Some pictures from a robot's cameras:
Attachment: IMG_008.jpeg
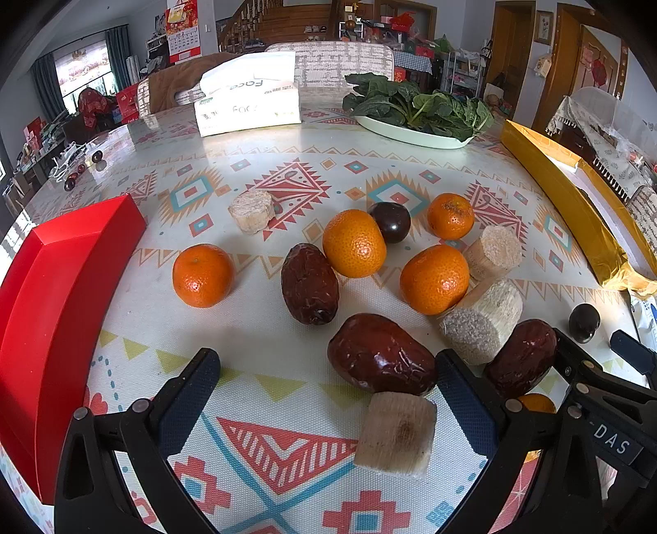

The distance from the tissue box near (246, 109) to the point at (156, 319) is 0.268 m.
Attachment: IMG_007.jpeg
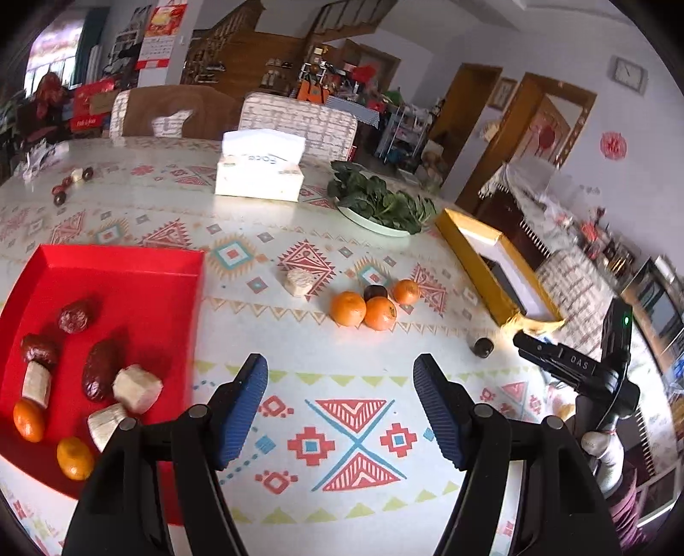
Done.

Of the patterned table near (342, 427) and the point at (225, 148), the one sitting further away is the point at (225, 148).
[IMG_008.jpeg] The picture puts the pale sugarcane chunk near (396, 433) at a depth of 0.073 m.
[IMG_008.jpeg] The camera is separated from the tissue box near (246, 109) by 0.253 m.
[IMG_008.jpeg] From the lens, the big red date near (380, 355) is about 0.087 m away.
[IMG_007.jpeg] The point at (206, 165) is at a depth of 0.428 m.
